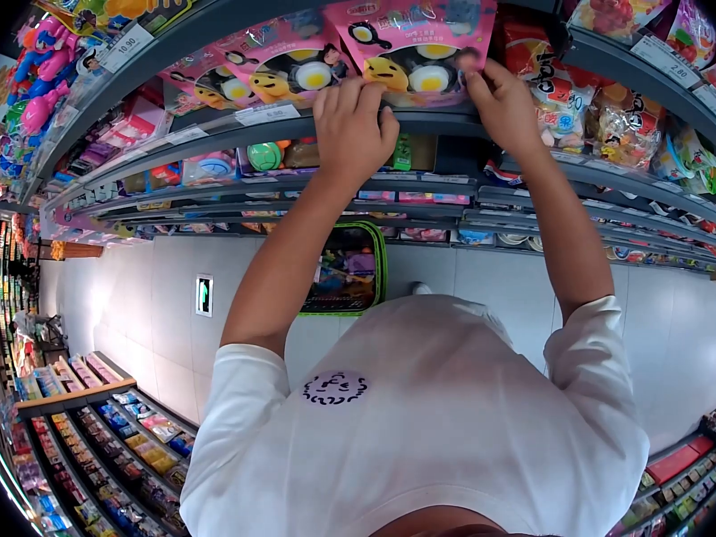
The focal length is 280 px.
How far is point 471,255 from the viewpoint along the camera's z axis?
127.3 cm

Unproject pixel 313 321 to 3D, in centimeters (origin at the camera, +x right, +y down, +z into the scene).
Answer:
(-16.4, 19.5, 100.1)

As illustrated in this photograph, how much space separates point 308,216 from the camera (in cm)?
30.8

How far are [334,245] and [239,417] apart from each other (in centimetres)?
123.1

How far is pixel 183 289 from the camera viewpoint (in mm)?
1682

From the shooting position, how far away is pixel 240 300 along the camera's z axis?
0.312 metres

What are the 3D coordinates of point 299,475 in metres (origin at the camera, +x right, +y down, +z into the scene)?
(-0.048, 0.166, 0.172)

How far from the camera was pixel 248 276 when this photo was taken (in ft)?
1.051

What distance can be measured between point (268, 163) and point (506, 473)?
26.66 inches

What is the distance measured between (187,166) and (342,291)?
88.3cm

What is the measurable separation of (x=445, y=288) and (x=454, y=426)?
1203 mm

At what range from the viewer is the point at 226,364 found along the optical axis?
266mm

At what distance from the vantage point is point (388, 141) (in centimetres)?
30.0

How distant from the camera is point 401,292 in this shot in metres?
1.415

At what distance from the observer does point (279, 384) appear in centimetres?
28.1

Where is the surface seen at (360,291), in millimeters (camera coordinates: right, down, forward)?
(13, 110, 1310)

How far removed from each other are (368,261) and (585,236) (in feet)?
3.658
